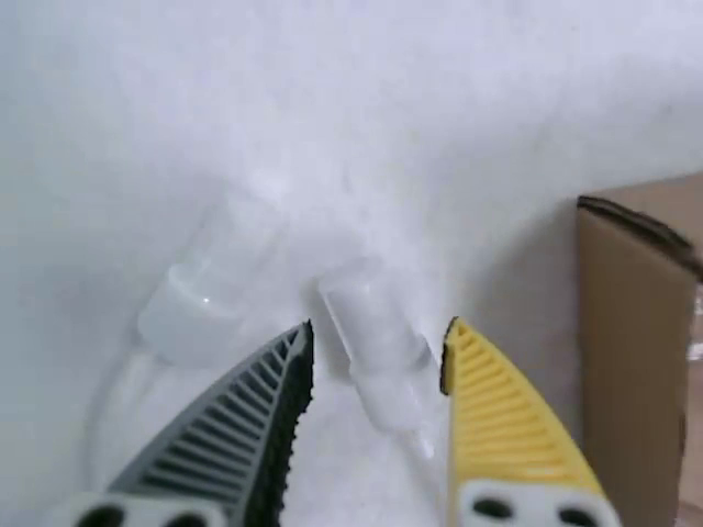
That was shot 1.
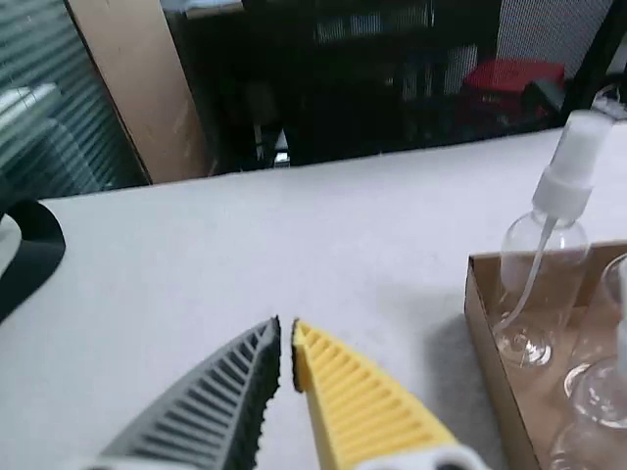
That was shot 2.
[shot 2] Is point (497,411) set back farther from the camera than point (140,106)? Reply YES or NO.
NO
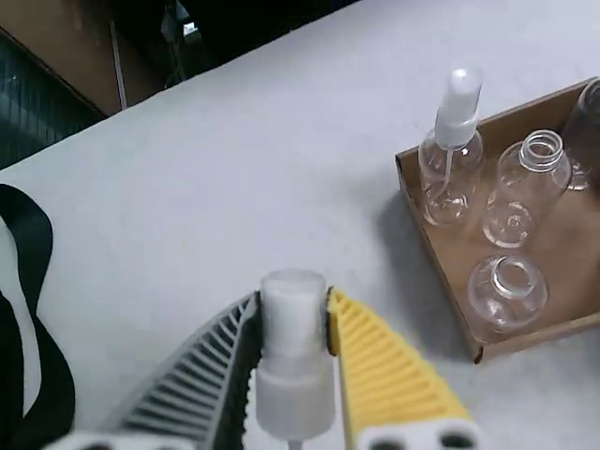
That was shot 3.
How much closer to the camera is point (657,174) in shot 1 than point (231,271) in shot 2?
22.6 cm
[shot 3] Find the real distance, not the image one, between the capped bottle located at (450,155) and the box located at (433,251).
7.9 cm
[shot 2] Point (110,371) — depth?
30.6 cm
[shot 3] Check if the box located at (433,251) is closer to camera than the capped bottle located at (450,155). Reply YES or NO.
NO
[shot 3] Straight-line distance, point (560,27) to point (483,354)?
31.3 cm
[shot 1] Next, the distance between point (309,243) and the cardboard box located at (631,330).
8.5 cm
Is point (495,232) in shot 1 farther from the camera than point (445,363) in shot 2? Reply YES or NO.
NO
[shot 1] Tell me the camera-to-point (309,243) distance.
14.2 cm
